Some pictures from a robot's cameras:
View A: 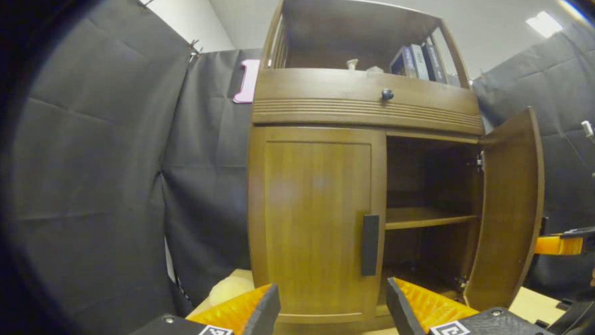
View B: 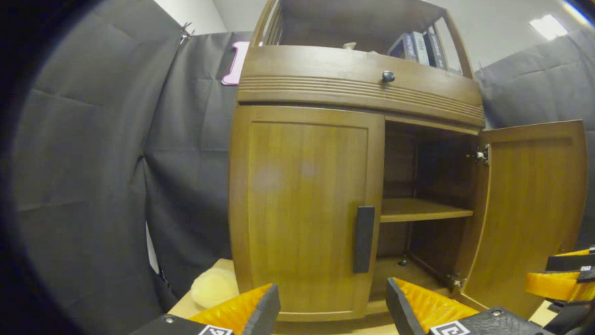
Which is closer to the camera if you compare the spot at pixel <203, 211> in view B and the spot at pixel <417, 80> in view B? The spot at pixel <417, 80> in view B
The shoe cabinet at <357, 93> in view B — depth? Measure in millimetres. About 367 mm
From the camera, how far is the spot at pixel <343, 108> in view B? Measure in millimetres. About 372 mm
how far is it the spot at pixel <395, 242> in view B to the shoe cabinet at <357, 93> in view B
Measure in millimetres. About 637 mm
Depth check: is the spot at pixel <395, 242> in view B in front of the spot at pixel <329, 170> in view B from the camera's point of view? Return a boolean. False
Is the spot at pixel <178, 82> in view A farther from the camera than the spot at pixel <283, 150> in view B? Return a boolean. True
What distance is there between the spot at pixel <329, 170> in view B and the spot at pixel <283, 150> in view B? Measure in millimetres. About 87 mm
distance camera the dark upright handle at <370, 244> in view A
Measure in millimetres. About 352 mm
